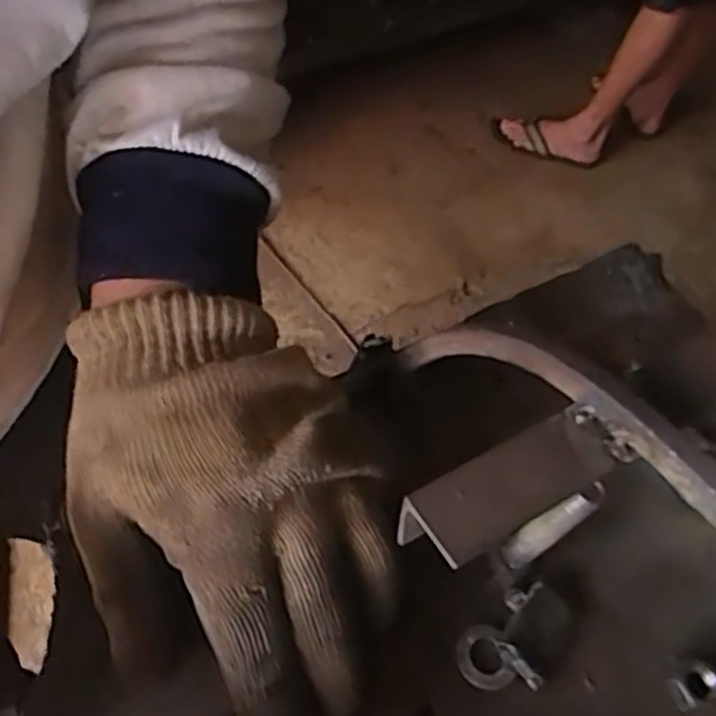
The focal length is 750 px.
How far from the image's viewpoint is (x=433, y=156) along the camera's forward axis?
1.820 meters

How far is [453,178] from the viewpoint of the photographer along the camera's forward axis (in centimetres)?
175.2

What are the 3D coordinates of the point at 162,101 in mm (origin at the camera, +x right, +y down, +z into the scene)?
(-70, -91, 270)

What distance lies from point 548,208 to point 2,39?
5.250 ft

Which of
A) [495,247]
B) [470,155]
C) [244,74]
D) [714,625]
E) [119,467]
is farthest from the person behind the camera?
[470,155]

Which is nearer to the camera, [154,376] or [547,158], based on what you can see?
[154,376]

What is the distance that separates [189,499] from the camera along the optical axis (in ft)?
0.759

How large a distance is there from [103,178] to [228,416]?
9.7 cm

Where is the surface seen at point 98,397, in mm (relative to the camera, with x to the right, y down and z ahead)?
(-88, 13, 250)

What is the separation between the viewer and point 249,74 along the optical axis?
0.285 metres

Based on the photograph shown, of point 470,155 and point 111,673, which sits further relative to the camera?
point 470,155

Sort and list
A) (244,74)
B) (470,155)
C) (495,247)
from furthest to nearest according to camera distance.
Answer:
(470,155) > (495,247) > (244,74)

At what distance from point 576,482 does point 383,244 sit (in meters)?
1.400

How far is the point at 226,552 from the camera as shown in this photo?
9.06 inches

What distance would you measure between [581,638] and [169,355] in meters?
0.194

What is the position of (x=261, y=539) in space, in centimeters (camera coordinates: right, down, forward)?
(-3.1, 5.7, 23.4)

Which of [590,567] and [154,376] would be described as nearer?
[154,376]

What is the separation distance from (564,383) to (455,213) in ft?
4.882

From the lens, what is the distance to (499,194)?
5.753ft

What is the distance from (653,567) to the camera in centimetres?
32.8

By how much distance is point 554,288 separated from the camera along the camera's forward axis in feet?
1.370

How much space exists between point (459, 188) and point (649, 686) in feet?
5.052

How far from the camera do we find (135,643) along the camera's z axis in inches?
9.79
